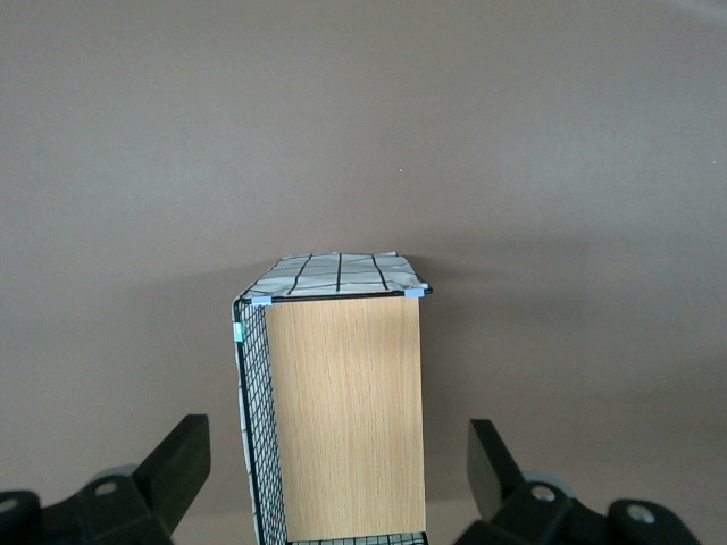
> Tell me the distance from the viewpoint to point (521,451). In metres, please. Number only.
0.62
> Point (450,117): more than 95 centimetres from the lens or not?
no
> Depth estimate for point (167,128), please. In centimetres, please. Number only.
53
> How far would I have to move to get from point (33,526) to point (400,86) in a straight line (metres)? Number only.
0.53
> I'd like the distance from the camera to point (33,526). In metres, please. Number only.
0.09
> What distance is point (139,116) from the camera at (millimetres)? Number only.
529
